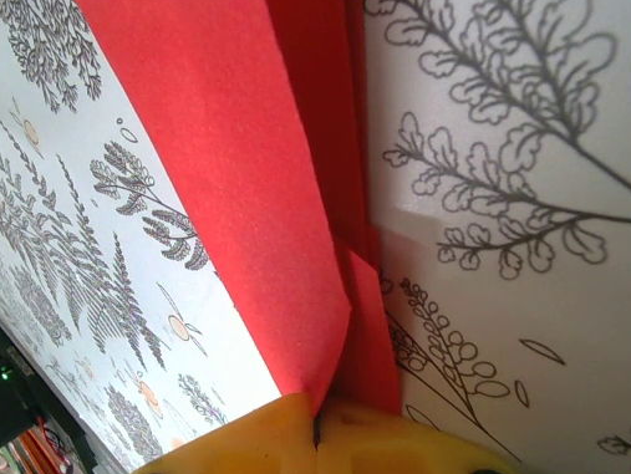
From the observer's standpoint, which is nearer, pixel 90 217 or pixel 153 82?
pixel 153 82

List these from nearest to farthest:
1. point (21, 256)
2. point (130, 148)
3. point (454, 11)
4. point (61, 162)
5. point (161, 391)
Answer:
point (454, 11) → point (130, 148) → point (61, 162) → point (161, 391) → point (21, 256)

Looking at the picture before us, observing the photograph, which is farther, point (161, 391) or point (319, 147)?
point (161, 391)

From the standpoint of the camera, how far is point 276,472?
66 millimetres

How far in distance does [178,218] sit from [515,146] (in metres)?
0.073

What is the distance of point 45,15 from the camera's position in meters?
0.102

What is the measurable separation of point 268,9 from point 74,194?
0.107 metres

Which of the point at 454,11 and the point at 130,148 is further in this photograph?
the point at 130,148

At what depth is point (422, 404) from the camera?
0.243 ft

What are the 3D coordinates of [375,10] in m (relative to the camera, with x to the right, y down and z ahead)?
(0.006, -0.024, 0.050)

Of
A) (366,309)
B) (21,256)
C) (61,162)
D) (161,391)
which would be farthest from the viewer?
(21,256)

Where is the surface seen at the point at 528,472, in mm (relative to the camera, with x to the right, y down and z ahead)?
(29, 32, 65)

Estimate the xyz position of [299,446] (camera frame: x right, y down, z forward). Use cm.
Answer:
(-0.2, 3.0, 7.0)

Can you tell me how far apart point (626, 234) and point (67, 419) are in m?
0.420

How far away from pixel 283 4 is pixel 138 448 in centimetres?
24.8

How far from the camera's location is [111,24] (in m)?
0.083

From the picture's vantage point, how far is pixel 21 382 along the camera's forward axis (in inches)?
16.02

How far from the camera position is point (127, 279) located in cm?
14.0

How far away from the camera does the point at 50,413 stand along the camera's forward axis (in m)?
0.377

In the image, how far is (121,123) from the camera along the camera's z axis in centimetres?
10.0

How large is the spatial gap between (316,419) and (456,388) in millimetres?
25

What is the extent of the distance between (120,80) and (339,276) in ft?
0.187

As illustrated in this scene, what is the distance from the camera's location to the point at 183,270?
4.38 inches
